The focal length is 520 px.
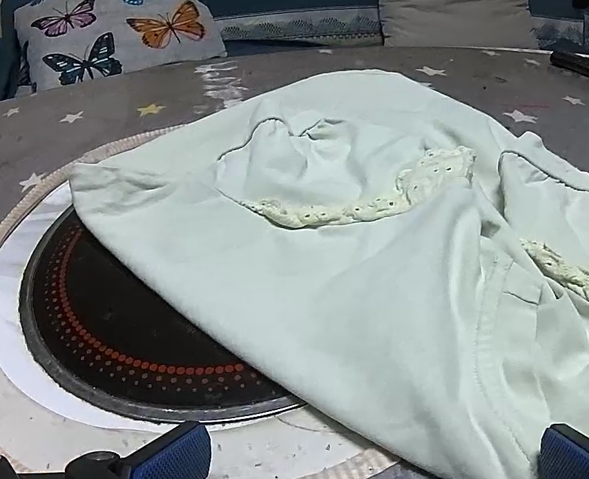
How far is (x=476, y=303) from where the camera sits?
209 millimetres

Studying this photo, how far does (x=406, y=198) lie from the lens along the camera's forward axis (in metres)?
0.285

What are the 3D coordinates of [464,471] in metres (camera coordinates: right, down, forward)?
(0.054, 0.075, 0.149)

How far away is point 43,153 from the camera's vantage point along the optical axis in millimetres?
397

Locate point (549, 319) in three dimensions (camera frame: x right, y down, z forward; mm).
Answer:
(108, 33, 199)

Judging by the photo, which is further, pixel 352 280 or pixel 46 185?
pixel 46 185

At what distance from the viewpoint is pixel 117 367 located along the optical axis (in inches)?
8.43

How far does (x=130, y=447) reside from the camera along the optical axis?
178mm

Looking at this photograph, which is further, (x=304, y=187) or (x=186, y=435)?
(x=304, y=187)

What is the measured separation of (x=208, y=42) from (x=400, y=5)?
2.211 feet

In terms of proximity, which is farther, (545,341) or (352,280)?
(352,280)

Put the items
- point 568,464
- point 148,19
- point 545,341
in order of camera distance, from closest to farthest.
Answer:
point 568,464 → point 545,341 → point 148,19

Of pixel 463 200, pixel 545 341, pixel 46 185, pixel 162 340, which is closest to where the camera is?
pixel 545 341

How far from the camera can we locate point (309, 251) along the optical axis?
0.265m

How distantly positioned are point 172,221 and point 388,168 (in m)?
0.130

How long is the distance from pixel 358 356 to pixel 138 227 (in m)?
0.156

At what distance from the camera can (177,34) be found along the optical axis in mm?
1482

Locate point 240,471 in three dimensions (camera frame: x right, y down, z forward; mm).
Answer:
(-21, 81, 169)

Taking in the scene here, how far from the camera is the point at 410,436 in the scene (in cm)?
16.5

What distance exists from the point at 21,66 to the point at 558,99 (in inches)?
65.27

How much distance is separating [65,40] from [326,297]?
1498 millimetres

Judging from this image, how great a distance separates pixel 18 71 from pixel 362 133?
1700 millimetres

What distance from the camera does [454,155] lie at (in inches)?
11.28
